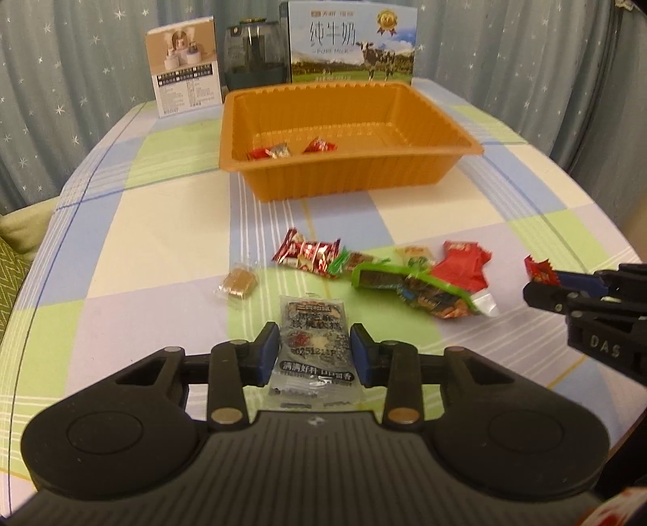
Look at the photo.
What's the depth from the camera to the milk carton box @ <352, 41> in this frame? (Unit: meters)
about 0.490 metres
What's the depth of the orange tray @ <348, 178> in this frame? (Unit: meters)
about 0.295 metres
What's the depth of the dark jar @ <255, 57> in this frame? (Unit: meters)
about 0.472 metres
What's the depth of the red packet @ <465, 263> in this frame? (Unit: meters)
about 0.213 metres
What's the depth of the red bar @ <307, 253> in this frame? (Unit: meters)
about 0.240 metres
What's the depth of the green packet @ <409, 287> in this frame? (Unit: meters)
about 0.205 metres
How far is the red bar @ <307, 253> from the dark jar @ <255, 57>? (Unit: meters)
about 0.451 metres
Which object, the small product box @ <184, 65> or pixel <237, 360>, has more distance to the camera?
the small product box @ <184, 65>
